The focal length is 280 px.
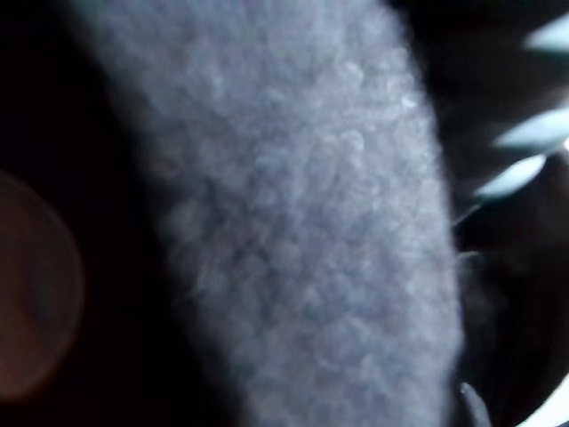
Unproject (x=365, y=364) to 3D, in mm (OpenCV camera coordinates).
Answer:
(19, 34, 71)

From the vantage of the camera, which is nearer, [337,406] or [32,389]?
[337,406]

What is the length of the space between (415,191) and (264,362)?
0.209 feet

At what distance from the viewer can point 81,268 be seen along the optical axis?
4.08 inches

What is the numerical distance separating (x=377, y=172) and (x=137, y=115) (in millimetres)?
69

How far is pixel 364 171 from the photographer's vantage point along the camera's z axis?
0.077 meters

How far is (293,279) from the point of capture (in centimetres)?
7.1

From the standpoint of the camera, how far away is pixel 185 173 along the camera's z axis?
0.077 metres

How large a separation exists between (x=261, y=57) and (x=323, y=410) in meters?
0.089

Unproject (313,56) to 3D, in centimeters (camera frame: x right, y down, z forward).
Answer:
(0.6, -4.7, 7.6)

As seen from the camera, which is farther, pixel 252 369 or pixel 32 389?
pixel 32 389

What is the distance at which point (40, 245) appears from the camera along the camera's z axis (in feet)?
0.338

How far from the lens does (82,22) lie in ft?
0.246

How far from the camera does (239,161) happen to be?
0.244 ft

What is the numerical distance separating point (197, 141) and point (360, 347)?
69 mm

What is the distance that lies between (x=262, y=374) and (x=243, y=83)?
0.256 feet

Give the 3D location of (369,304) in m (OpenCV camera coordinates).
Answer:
(0.021, 0.020, 0.075)

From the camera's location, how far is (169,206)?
0.078 metres

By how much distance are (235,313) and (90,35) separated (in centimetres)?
8.7

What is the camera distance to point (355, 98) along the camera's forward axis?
7.9 centimetres
